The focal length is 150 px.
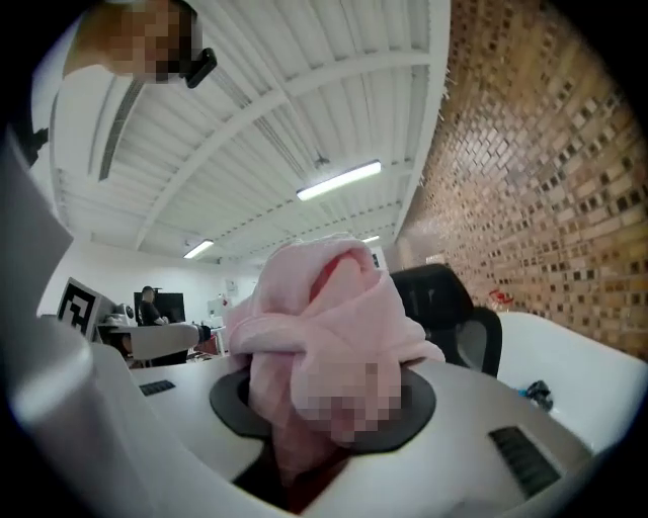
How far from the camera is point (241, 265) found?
544.9cm

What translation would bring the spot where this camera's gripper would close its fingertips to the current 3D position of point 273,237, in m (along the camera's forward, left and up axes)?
(4.114, 1.512, 0.756)

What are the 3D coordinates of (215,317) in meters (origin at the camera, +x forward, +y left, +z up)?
(3.483, 3.035, -1.510)

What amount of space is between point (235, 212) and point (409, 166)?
3.307 metres

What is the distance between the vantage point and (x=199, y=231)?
283.6cm

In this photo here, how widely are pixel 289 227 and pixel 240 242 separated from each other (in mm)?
1510

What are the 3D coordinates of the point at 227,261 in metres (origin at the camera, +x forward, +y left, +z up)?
(4.878, 3.538, 0.007)

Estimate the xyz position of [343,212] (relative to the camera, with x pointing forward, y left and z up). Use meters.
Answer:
(3.713, -0.423, 1.223)

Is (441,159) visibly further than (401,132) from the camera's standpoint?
No

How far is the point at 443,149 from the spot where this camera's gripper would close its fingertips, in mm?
2023

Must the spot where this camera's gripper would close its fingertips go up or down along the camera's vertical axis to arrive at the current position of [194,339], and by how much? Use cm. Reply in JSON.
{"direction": "down", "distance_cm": 2.2}

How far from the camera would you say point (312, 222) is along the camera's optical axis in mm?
3862

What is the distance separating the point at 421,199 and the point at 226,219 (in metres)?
3.678

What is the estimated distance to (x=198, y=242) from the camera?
10.421 feet

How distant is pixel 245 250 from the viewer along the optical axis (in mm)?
4673

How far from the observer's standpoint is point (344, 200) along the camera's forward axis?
3158 millimetres

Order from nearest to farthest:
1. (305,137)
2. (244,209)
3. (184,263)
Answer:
(305,137) → (244,209) → (184,263)

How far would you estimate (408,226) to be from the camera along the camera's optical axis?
3362mm

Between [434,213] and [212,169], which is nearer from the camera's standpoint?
[212,169]

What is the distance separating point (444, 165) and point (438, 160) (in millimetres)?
128

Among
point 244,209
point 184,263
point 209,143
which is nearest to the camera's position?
point 209,143

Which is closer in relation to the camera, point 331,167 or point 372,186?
point 331,167

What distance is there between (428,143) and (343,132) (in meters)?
1.045

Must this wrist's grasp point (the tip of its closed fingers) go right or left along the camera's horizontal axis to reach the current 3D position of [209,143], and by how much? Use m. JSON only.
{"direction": "left", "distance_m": 1.248}

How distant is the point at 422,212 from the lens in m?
2.326

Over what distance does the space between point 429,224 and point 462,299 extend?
8.036ft

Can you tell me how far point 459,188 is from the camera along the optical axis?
3.878 ft
